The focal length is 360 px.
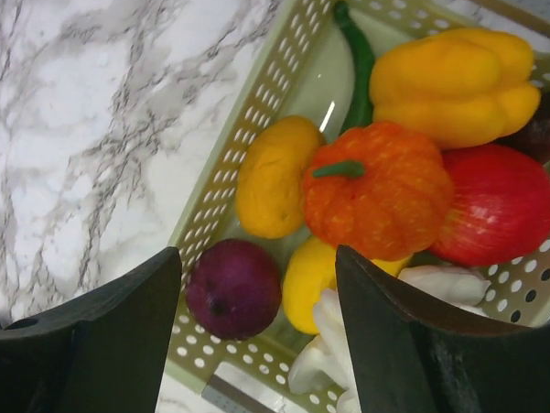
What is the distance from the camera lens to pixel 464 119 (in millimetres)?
184

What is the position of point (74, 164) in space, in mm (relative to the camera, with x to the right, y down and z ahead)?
(-184, -39, 325)

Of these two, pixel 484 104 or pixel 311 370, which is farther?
pixel 311 370

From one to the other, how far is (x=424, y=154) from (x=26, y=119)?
0.344 metres

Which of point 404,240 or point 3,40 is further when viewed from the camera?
point 3,40

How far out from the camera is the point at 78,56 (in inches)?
12.26

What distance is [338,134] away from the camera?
277 mm

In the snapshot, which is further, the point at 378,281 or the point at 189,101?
the point at 189,101

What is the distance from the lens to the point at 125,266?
329 millimetres

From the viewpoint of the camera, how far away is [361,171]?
0.188 meters

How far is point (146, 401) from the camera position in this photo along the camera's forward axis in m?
0.106

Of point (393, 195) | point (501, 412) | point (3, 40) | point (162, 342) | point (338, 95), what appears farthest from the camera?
point (3, 40)

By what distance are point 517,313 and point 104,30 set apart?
1.234 ft

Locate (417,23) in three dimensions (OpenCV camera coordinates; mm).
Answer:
(95, -122, 239)

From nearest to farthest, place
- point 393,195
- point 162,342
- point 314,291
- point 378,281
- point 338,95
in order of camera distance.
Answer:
point 378,281
point 162,342
point 393,195
point 314,291
point 338,95

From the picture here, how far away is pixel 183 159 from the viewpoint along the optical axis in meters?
0.306

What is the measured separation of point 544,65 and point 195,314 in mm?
271

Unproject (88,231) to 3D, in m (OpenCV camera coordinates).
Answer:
(-0.174, 0.023, 0.331)

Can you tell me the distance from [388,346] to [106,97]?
0.314m

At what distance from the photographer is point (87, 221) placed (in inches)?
13.00

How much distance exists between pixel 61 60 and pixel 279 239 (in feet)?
0.818

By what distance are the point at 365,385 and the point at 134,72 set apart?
0.980 ft

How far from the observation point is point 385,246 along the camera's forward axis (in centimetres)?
18.2
